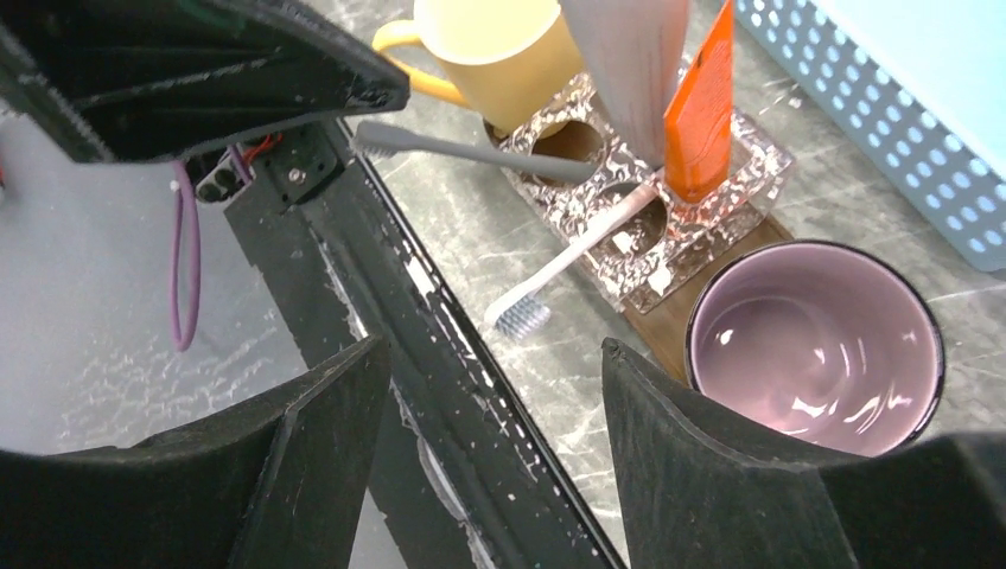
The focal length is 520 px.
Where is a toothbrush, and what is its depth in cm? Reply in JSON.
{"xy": [382, 139], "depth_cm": 20.9}
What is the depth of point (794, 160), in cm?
21.8
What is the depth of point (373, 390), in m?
0.133
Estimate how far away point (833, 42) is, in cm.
26.3
